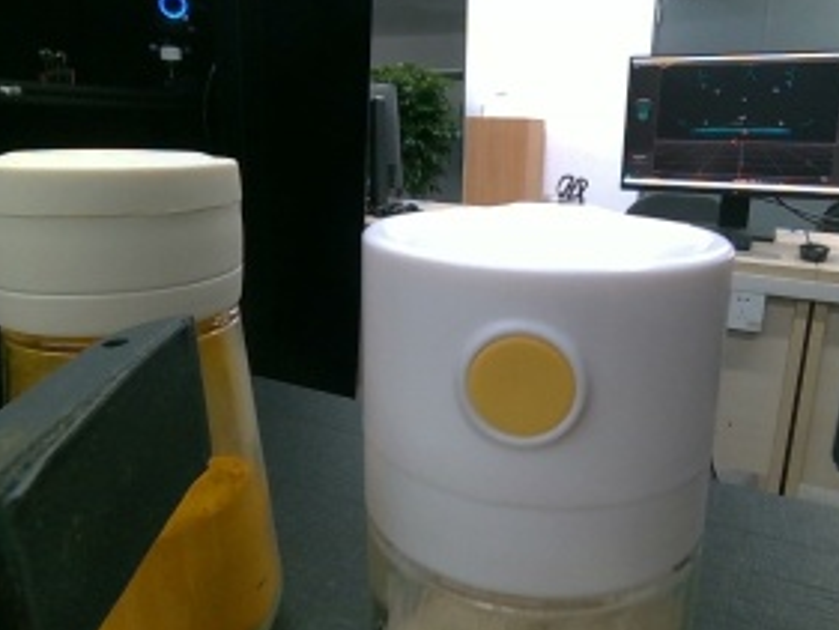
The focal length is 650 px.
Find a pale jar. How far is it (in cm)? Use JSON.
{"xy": [541, 431], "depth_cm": 9.3}
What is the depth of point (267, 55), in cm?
146.1
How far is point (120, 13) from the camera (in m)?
1.346
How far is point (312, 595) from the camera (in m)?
0.212
